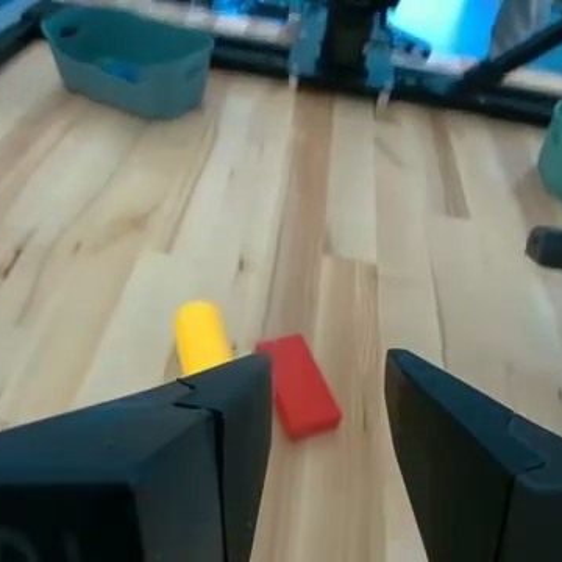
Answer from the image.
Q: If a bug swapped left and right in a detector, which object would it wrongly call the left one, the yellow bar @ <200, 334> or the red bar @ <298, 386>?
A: the red bar
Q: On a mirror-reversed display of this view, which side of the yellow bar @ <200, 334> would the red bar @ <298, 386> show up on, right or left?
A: left
